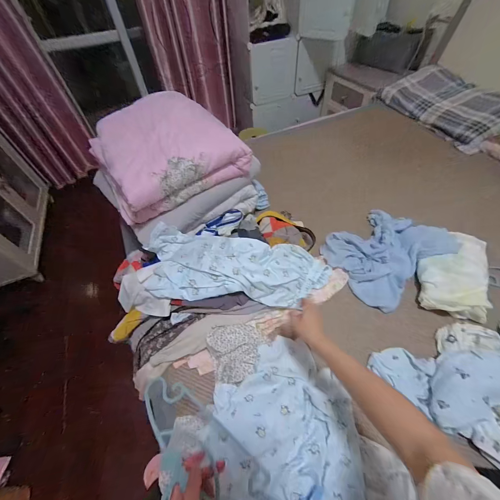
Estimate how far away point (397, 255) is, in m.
0.72
